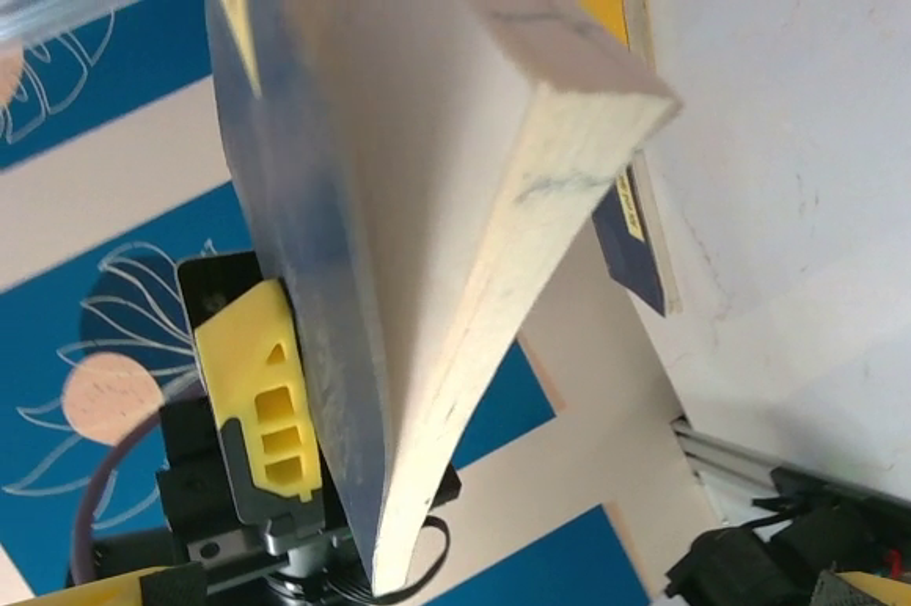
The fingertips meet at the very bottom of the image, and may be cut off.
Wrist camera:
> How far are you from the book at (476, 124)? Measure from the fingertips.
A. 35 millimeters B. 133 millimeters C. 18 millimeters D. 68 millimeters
D. 68 millimeters
